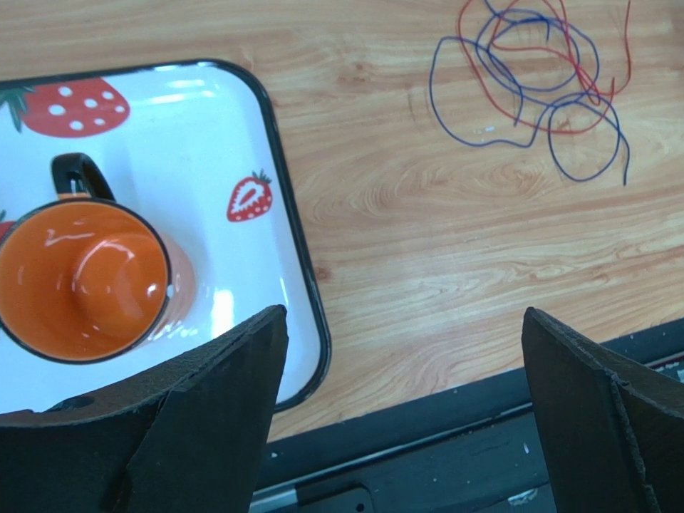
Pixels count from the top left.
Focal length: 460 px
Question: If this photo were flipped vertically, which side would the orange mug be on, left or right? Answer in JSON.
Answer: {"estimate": "left"}

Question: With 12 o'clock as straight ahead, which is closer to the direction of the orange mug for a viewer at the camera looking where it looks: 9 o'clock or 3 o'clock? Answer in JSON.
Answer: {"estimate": "9 o'clock"}

